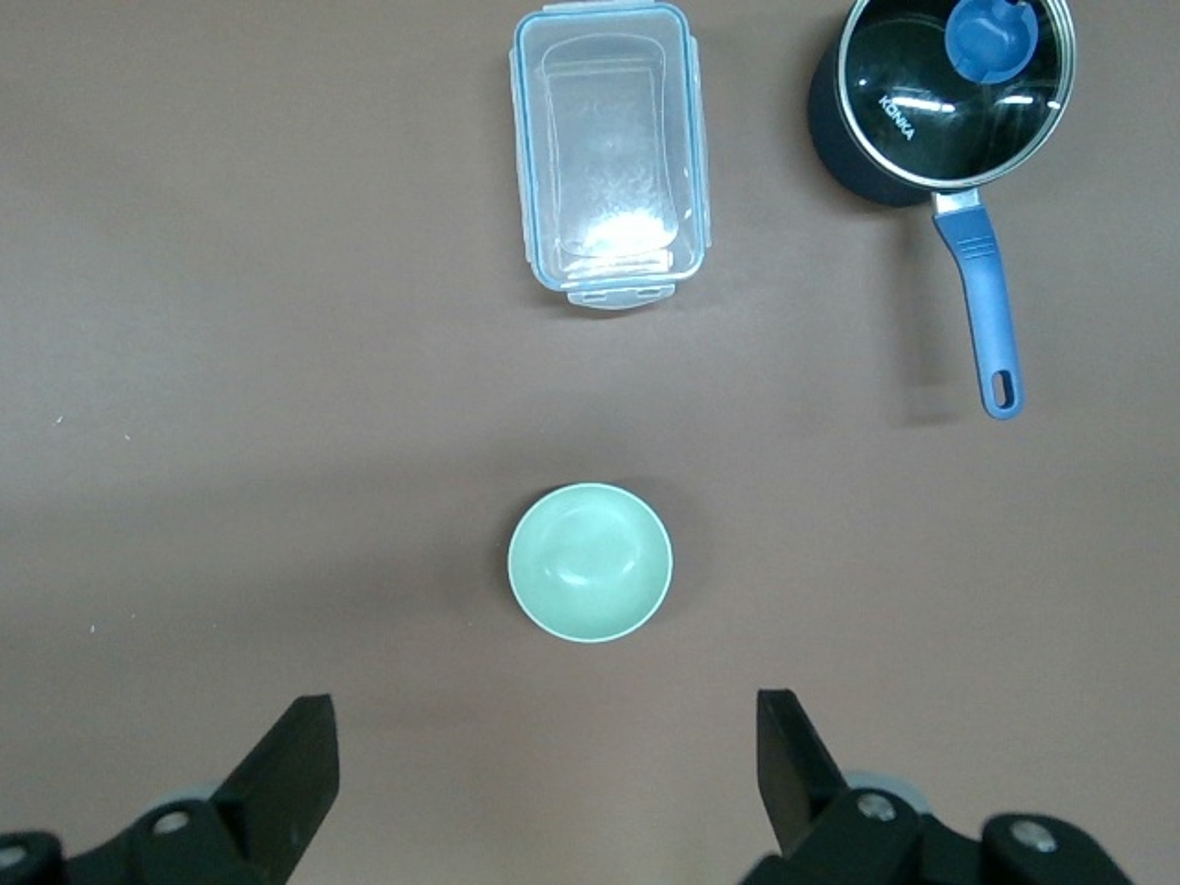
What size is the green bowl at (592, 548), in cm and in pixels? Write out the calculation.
Physical size ≈ 14.0 cm
Edge pixels: (509, 563), (672, 563)
Size in pixels = 672 - 509 = 163 px
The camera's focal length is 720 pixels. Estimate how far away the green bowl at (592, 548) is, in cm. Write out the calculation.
Depth = focal length · physical size / size in pixels = 720 · 14.0 / 163 = 61.8 cm
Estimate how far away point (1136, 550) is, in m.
0.640
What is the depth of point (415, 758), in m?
0.655
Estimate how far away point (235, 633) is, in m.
0.639
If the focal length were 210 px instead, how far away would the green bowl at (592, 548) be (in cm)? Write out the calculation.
Depth = focal length · physical size / size in pixels = 210 · 14.0 / 163 = 18.0 cm
